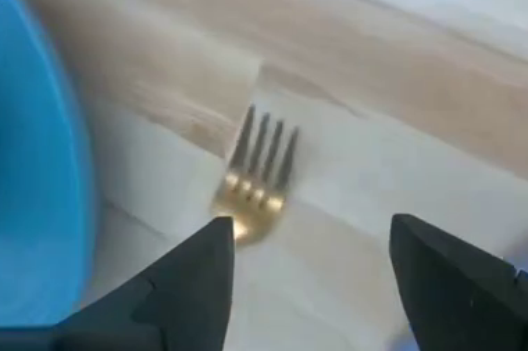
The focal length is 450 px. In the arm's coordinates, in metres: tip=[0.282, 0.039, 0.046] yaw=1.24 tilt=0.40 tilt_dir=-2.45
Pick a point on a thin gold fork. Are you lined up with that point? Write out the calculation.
Thin gold fork: at (249, 199)
Going straight down, the gripper lands at: (357, 176)
Error right in the image ≈ -0.043 m
Error up in the image ≈ -0.013 m
Image right, in the arm's axes = (cos(yaw), sin(yaw)) = (cos(1.24), sin(1.24)) = (0.325, 0.946)
Image up, in the arm's axes = (-sin(yaw), cos(yaw)) = (-0.946, 0.325)
Move = error right × image right + error up × image up = -0.043 × (0.325, 0.946) + (-0.013) × (-0.946, 0.325) = (-0.002, -0.045) m
New position = tip + move = (0.282, 0.039) + (-0.002, -0.045) = (0.280, -0.006) m
Length of the move = √((-0.002)² + (-0.045)²) = 0.045 m
Lined up (within 0.02 m)? 0.045 ≥ 0.02, so no
